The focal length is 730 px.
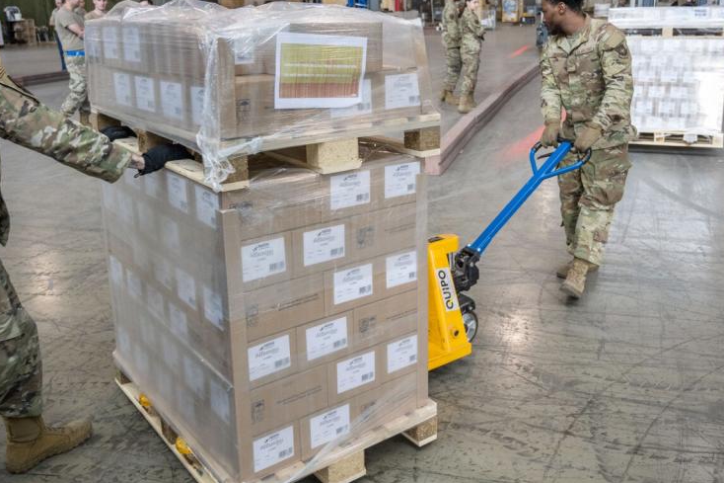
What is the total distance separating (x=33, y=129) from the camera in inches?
92.3

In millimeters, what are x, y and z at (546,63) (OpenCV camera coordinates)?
(1190, -1145, 4678)

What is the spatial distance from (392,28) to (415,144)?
46cm

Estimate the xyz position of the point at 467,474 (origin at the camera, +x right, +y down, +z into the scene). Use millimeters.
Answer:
(420, 932, 2961)

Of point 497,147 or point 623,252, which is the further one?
point 497,147

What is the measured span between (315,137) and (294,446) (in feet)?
3.83

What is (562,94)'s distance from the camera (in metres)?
4.66

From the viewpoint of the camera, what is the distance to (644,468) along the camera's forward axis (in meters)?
3.00

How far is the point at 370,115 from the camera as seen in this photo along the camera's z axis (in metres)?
2.68

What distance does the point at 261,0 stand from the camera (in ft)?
123

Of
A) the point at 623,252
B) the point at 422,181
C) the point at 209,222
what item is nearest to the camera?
the point at 209,222

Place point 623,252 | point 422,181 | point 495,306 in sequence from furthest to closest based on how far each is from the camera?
point 623,252 → point 495,306 → point 422,181

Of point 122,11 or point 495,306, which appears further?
point 495,306

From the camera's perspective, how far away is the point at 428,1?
34.2m

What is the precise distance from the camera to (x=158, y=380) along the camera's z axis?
3184 mm

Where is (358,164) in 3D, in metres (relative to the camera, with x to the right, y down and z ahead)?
(-0.01, -0.28, 2.64)

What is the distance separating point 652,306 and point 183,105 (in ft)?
10.6

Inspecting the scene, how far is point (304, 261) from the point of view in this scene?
2612 millimetres

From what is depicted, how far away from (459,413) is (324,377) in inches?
35.3

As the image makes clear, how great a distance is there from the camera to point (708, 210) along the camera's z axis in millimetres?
6386

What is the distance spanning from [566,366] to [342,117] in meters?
1.99

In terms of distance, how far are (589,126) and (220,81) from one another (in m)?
2.68

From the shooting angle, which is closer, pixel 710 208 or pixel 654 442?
pixel 654 442
